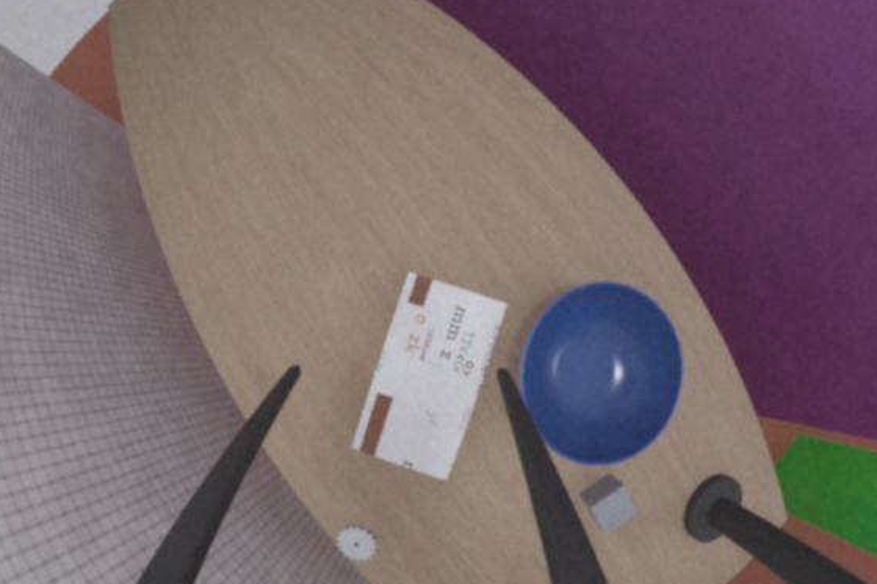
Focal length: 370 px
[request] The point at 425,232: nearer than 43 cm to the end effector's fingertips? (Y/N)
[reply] Y
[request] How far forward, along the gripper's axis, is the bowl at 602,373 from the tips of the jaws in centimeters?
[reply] 20.4 cm
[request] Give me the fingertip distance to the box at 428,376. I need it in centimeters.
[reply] 22.3 cm
